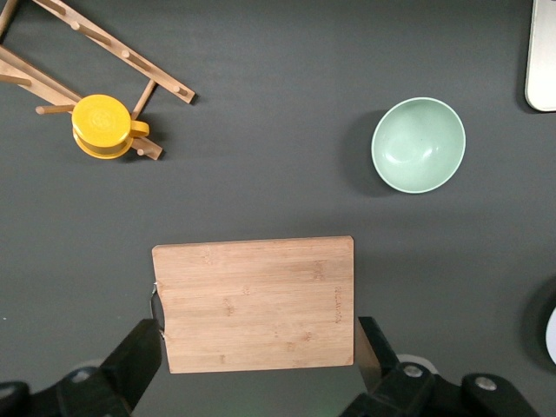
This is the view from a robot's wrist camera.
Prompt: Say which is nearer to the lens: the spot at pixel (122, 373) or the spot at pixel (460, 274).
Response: the spot at pixel (122, 373)

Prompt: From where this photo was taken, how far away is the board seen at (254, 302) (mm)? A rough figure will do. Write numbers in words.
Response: five hundred seventy-four millimetres

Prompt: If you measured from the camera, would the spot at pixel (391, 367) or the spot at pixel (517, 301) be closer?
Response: the spot at pixel (391, 367)

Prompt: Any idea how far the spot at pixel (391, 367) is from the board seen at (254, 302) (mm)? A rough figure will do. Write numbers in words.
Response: four hundred eighty millimetres

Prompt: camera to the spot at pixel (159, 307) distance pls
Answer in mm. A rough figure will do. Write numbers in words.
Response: five hundred eighty-six millimetres

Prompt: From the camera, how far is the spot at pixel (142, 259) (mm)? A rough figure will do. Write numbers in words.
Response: five hundred sixty-nine millimetres

